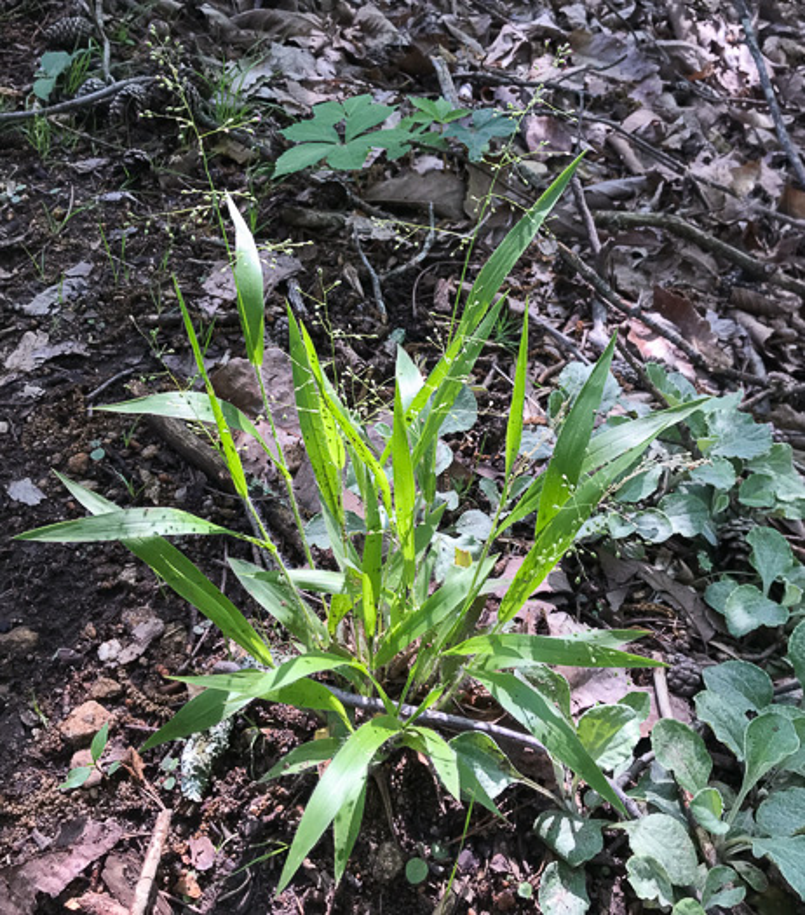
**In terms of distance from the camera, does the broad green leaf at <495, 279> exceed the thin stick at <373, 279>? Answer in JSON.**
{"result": false}

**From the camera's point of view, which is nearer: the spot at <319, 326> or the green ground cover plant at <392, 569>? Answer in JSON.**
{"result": "green ground cover plant at <392, 569>"}

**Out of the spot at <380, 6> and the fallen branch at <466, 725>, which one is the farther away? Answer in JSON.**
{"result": "spot at <380, 6>"}

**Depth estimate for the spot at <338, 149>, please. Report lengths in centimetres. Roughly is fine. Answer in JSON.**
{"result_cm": 77}

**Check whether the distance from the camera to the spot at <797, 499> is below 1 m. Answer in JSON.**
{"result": true}

